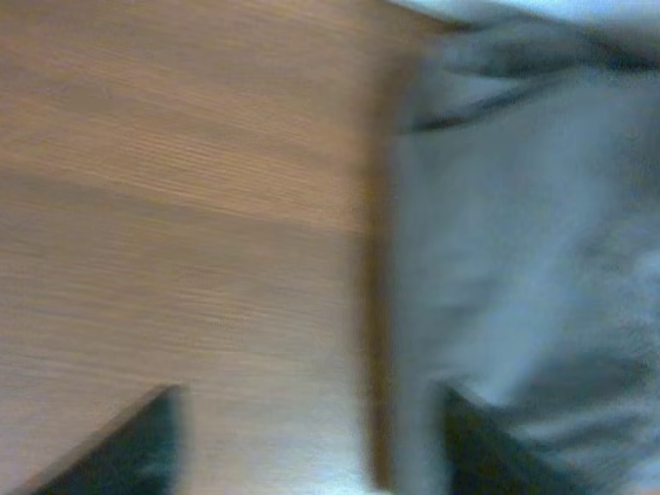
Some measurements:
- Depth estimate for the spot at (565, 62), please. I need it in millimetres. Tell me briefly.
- Depth: 283 mm.
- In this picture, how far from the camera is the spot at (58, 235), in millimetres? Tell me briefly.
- Roughly 227 mm from the viewpoint.
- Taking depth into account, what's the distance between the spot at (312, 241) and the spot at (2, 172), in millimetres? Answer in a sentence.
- I'd say 167 mm.
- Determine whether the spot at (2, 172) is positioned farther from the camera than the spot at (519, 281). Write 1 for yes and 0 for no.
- 0
